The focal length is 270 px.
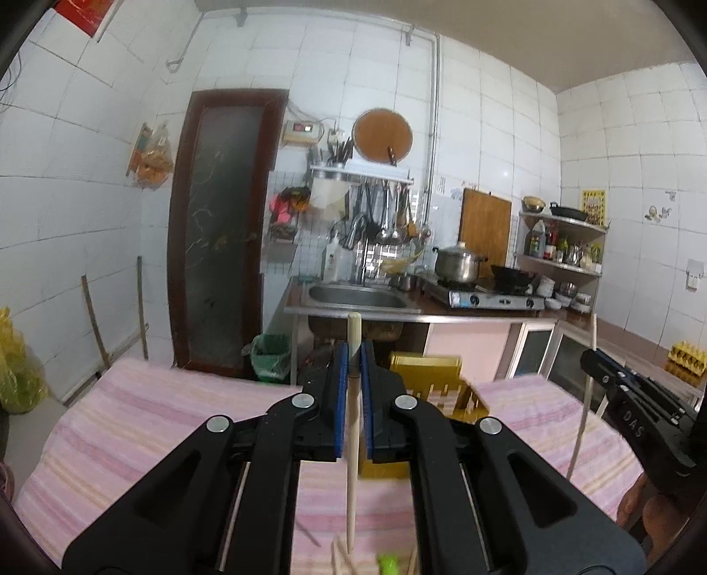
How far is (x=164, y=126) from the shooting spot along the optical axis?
3.965 ft

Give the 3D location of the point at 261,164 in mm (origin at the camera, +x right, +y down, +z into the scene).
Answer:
(-525, -671, 1404)

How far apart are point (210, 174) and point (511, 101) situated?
2.265 metres

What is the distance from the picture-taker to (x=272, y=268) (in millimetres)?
1535

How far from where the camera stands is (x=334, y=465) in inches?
12.67

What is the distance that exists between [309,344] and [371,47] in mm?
1895

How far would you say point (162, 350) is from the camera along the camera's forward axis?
1520 mm

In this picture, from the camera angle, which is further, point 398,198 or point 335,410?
point 398,198

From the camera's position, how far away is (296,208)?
1.414 m

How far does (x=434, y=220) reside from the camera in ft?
5.343

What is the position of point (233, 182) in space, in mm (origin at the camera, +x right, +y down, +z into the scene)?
(-697, -575, 1408)

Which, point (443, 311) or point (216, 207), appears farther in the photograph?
point (216, 207)

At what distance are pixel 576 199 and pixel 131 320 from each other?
3.402m

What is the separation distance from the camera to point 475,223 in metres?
1.663

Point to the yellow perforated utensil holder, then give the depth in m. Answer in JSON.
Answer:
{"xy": [435, 389], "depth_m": 0.358}

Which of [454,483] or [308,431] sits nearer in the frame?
[454,483]

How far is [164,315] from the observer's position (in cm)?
148.2

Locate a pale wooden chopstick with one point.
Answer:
[352,442]

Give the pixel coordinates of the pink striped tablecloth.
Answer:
[133,420]

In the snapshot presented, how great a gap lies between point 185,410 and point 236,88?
1730 mm
